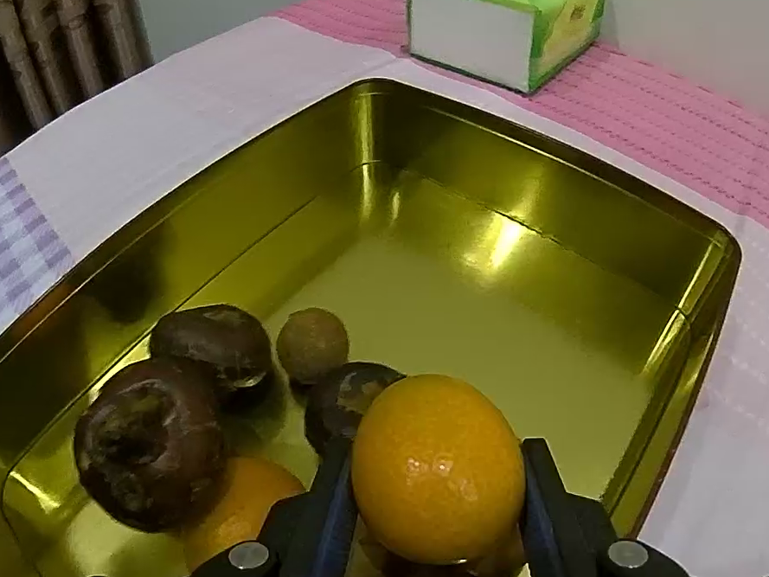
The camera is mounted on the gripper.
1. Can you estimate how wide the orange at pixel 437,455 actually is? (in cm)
3.4 centimeters
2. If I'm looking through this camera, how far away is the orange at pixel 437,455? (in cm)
9.7 centimeters
